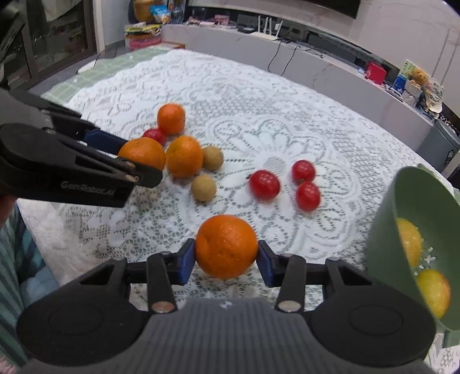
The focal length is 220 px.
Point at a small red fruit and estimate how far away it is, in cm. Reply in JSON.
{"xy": [307, 195], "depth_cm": 21.7}
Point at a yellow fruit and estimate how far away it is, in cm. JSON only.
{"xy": [409, 234], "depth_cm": 15.1}
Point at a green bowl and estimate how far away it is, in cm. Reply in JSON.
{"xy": [401, 201], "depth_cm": 20.7}
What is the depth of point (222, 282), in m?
0.176
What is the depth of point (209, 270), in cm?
13.0
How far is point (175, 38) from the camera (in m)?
1.570
